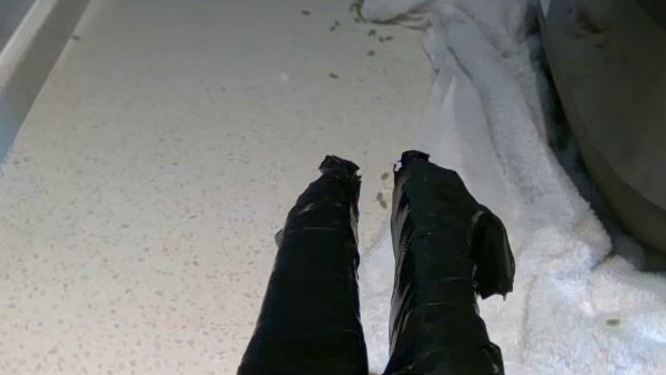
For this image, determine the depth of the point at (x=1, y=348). 35.3 centimetres
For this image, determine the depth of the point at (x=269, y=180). 47.1 centimetres
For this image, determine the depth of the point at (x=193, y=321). 37.6 centimetres
